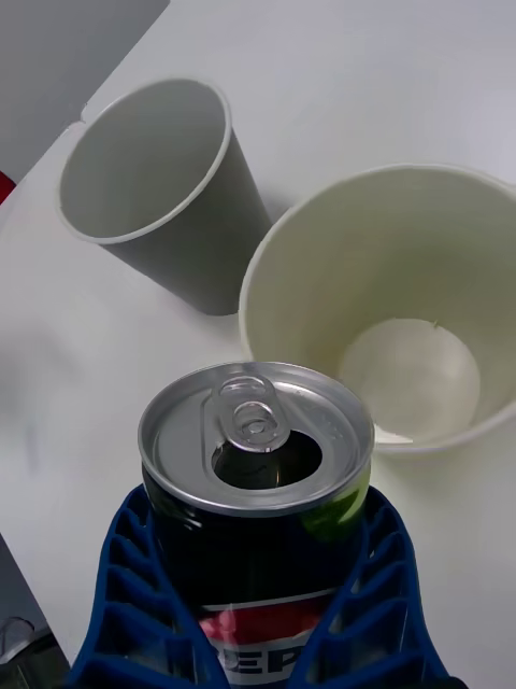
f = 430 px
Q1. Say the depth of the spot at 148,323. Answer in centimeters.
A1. It's about 63.1 centimeters away.

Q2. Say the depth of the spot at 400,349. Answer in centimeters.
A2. It's about 48.1 centimeters away.

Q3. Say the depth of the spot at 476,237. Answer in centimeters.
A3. It's about 31.7 centimeters away.

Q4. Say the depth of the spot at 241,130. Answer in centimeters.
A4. It's about 69.1 centimeters away.

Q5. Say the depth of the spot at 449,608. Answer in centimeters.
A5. It's about 38.7 centimeters away.

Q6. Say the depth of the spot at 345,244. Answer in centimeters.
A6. It's about 37.4 centimeters away.

